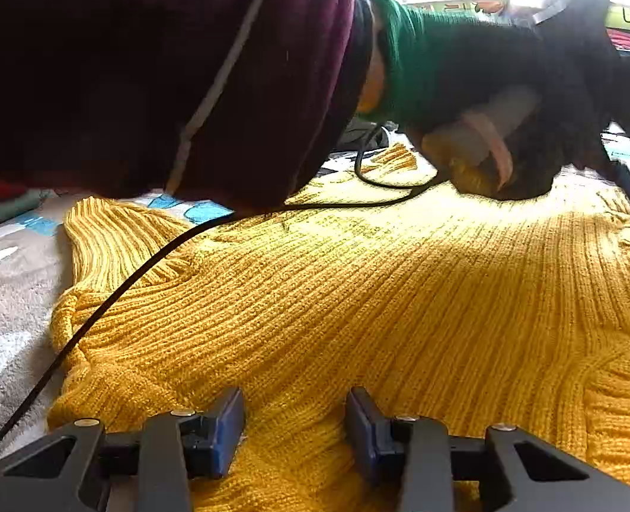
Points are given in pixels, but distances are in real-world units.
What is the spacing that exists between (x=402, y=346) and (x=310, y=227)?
13.5 centimetres

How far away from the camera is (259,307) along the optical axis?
20.7cm

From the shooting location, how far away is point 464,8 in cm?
152.5

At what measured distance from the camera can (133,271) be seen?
254 mm

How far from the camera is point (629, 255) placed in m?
0.195

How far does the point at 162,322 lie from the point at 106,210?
9.46 inches

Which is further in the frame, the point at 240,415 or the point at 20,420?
the point at 20,420

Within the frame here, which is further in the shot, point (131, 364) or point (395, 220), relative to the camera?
point (395, 220)

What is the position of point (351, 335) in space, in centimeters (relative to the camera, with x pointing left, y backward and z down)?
(-1.5, -18.1, 3.3)

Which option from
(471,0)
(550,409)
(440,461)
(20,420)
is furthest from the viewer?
(471,0)

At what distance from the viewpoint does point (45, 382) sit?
7.22 inches

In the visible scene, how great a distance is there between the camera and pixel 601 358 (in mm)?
136

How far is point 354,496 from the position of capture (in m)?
0.115

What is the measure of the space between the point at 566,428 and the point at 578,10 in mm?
209

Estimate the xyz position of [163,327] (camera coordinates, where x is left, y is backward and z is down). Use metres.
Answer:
(0.072, -0.199, 0.033)

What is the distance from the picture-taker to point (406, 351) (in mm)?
167

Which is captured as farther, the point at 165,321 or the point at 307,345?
the point at 165,321

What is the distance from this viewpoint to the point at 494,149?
0.625 ft

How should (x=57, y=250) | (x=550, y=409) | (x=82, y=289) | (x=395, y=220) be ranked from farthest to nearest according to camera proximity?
(x=57, y=250) → (x=395, y=220) → (x=82, y=289) → (x=550, y=409)

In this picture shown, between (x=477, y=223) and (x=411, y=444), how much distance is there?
22.1cm

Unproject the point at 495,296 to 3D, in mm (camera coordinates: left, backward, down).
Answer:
(-83, -191, 17)

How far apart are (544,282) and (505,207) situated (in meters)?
0.120

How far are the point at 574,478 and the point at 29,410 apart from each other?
0.705ft
